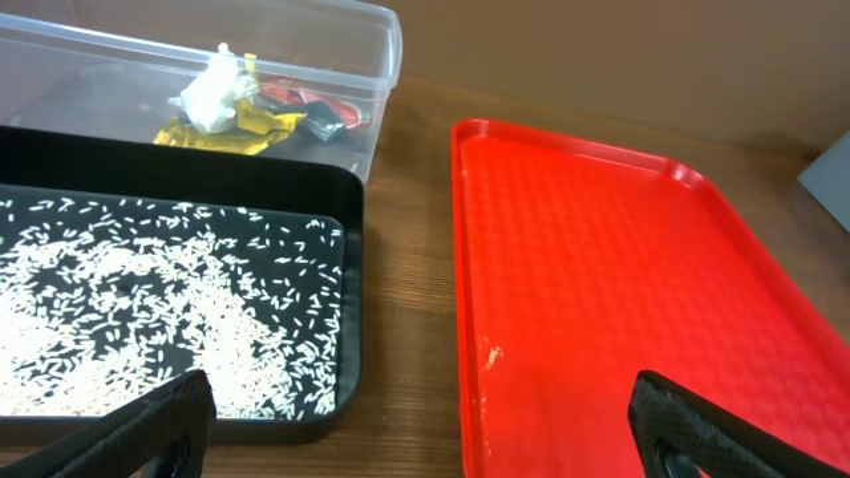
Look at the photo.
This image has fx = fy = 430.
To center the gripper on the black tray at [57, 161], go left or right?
Left

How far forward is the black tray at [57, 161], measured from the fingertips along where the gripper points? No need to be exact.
20 centimeters

